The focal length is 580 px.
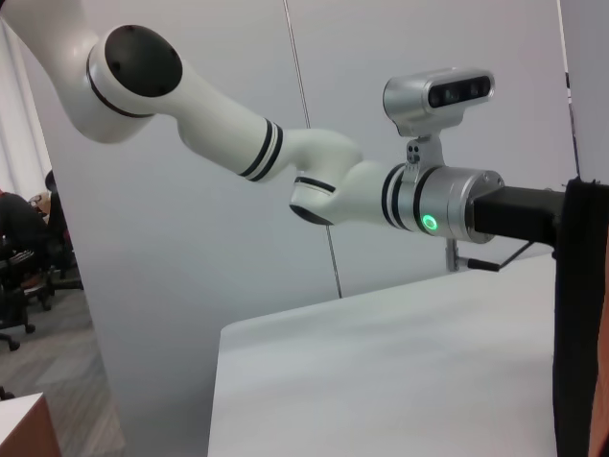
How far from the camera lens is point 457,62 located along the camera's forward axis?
0.879 meters

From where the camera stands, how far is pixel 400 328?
0.718 m

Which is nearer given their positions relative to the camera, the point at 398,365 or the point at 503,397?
the point at 503,397

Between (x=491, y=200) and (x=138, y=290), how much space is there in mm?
616

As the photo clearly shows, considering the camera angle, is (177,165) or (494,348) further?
(177,165)

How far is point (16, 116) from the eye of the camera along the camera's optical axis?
490.1 cm

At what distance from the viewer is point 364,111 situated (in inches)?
34.66

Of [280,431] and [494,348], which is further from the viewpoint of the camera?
[494,348]

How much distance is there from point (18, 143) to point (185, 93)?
5.045 m

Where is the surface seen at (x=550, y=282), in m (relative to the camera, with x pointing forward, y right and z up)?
(0.788, 0.332, -0.073)

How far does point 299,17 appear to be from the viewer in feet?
2.781

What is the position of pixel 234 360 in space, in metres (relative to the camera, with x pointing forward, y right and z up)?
(0.719, -0.086, -0.163)

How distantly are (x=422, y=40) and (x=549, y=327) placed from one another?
0.460m

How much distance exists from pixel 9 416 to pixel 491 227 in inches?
47.07

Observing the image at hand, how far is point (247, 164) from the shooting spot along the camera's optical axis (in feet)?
1.764

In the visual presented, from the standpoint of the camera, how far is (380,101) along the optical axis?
87.9 centimetres

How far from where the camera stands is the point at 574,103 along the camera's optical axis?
0.892m

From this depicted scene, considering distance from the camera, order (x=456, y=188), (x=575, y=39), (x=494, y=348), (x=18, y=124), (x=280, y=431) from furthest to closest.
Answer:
(x=18, y=124)
(x=575, y=39)
(x=494, y=348)
(x=280, y=431)
(x=456, y=188)

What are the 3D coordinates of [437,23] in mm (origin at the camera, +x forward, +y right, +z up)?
(866, 197, 303)

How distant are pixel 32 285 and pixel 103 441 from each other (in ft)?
9.057

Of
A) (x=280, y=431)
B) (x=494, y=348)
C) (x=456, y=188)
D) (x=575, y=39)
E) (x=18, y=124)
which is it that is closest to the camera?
(x=456, y=188)

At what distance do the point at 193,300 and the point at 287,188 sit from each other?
0.751 ft

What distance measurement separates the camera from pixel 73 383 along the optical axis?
2876mm
